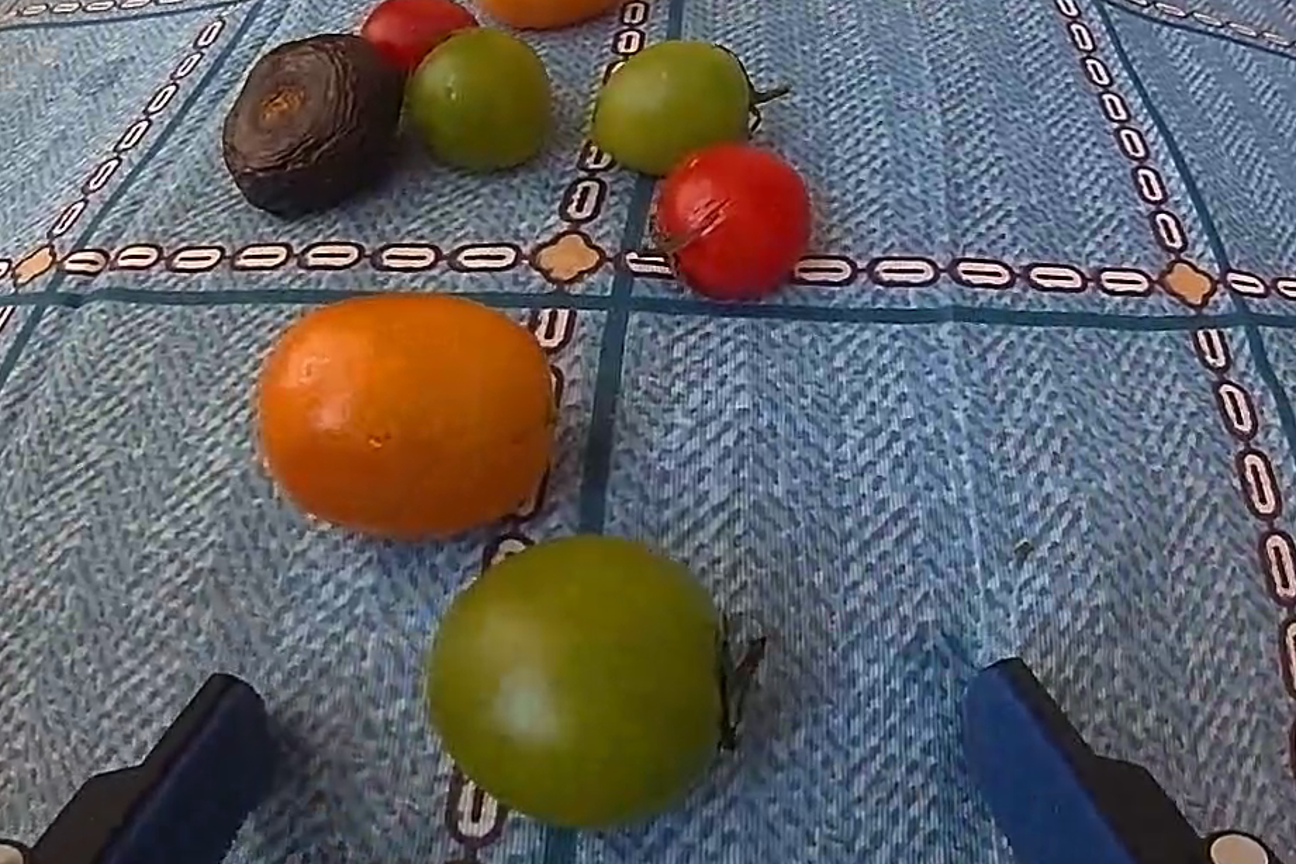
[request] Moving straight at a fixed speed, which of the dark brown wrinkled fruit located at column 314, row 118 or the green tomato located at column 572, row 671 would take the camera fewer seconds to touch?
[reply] The green tomato.
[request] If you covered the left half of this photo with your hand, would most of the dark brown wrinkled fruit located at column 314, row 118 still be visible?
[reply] No.
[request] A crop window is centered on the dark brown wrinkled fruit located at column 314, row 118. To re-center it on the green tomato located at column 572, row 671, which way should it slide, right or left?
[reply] Right.
